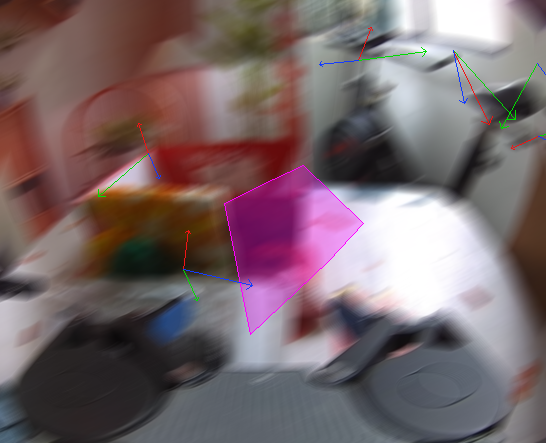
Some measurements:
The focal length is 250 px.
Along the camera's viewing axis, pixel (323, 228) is 17.1 inches out.
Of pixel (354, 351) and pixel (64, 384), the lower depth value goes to pixel (64, 384).
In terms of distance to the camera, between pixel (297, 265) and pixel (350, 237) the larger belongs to pixel (350, 237).
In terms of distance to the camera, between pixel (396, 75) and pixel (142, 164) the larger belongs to pixel (396, 75).
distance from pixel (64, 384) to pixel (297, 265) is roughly 11.1 inches
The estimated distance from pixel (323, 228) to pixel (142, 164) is 14.6 inches.
